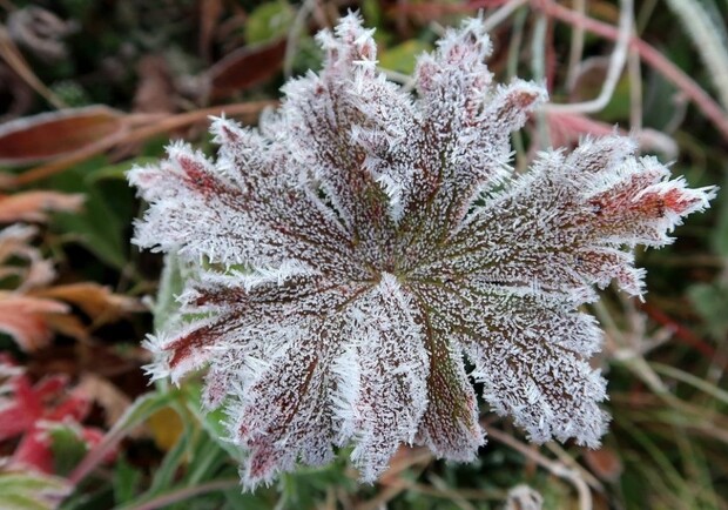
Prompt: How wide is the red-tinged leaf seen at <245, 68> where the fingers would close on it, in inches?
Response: 0.2 inches.

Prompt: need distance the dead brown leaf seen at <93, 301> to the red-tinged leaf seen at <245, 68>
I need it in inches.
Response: 1.6 inches.

